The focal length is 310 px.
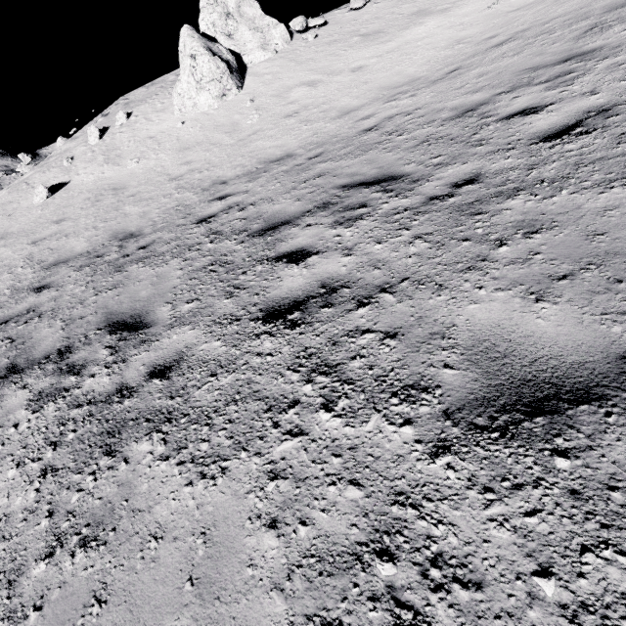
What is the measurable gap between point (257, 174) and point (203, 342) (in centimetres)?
566

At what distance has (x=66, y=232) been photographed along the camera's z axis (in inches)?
335

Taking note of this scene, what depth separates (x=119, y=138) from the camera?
12.8 meters

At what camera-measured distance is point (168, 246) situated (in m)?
5.86

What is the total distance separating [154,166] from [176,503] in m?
11.6

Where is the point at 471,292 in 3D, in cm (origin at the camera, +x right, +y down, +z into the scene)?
(126, -16, 248)

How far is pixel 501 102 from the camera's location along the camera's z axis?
526 cm

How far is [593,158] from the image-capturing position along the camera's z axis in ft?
10.7

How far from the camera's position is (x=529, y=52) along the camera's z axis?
6383mm

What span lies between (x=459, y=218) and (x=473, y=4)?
1215 centimetres

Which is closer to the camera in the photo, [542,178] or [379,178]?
[542,178]

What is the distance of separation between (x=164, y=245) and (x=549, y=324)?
6082 mm

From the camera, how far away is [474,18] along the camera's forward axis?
9.79m

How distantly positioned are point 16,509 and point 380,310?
336 centimetres

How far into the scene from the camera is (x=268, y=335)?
3.05m

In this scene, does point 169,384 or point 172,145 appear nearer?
point 169,384

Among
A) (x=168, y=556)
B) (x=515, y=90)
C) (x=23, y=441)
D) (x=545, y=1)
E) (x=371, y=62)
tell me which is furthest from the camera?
(x=371, y=62)

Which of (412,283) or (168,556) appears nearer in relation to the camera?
(168,556)

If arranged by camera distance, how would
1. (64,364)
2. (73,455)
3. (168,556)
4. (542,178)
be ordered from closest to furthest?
(168,556), (73,455), (542,178), (64,364)

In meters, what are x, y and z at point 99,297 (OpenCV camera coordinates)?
(-3.48, -0.25, 5.09)

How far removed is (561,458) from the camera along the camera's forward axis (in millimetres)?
1497

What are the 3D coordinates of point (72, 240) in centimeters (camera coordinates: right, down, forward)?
(-614, -186, 800)

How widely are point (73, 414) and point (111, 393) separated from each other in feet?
1.33
